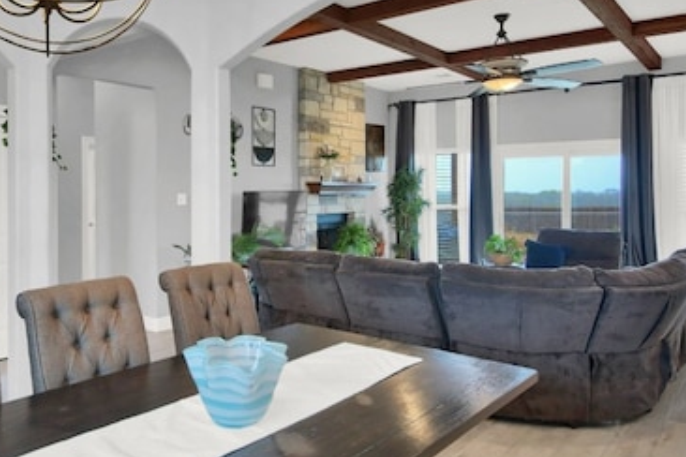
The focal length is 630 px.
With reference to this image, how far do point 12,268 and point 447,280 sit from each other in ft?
8.88

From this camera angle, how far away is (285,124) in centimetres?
743

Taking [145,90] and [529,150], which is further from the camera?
[529,150]

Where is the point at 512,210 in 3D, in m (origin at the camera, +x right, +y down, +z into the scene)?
(2.22, -0.26, 8.89)

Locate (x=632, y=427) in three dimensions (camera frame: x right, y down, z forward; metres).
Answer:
(1.60, 1.12, 3.94)

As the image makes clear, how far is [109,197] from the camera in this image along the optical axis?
21.3ft

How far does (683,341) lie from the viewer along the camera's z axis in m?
4.93

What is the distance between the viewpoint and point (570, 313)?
11.9 feet

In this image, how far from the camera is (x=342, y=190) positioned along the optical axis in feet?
26.5

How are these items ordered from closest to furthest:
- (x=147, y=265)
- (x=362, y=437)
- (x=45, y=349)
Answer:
1. (x=362, y=437)
2. (x=45, y=349)
3. (x=147, y=265)

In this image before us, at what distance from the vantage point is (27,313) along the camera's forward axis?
1969mm

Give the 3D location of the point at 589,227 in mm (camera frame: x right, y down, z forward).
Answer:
(2991, -34, 8397)

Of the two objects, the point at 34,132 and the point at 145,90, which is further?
the point at 145,90

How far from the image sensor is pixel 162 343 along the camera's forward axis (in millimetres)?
5484

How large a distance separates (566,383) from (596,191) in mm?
5060

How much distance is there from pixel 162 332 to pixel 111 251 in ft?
3.80

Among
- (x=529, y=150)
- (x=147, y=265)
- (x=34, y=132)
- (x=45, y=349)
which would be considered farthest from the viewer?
(x=529, y=150)

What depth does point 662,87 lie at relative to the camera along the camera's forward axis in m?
7.75

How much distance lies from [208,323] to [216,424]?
1004 millimetres

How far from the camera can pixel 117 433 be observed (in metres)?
1.55

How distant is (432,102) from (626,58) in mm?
2451

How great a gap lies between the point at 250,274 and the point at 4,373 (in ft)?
6.43

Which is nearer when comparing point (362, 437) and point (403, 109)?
point (362, 437)
